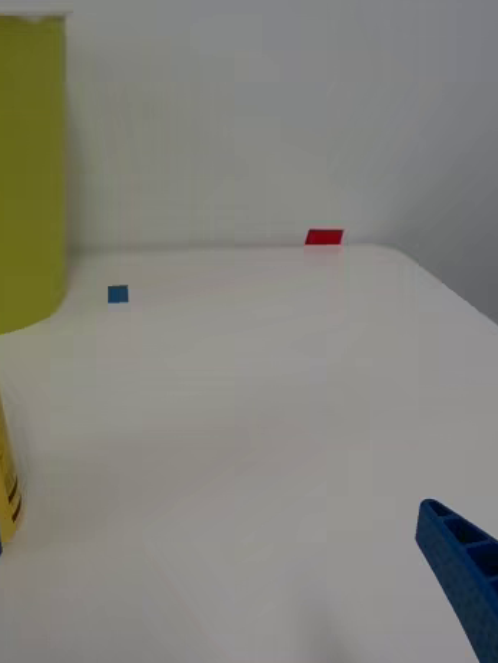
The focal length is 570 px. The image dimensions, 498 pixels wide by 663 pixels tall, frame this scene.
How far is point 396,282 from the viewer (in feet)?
1.961

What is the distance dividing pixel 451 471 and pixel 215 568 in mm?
161

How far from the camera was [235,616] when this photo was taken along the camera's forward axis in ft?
0.806

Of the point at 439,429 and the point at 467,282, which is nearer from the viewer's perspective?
the point at 439,429

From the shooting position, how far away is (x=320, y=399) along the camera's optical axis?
403 millimetres

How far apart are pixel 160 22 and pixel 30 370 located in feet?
1.107

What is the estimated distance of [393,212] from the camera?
67.0 cm

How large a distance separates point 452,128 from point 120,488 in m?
0.529

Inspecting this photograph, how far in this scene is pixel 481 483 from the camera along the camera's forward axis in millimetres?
337

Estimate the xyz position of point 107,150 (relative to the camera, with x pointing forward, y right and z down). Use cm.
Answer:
(56.2, -14.1, -18.0)

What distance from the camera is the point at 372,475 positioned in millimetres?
336

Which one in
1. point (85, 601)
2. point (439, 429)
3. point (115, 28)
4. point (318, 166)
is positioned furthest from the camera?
point (318, 166)

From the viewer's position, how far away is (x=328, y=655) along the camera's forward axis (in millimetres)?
233

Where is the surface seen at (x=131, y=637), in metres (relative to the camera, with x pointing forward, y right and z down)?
(0.231, -0.050, 0.131)

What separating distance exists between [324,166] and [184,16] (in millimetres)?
203

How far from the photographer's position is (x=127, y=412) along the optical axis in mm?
371

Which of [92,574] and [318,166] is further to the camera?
[318,166]

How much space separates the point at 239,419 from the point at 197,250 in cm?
30.8

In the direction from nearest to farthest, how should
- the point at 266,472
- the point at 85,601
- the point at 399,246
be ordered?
the point at 85,601 → the point at 266,472 → the point at 399,246

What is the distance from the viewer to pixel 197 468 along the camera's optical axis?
1.081ft

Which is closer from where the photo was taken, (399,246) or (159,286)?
(159,286)

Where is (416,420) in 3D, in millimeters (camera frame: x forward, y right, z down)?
(388, 113, 61)

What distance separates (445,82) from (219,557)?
1.763 feet
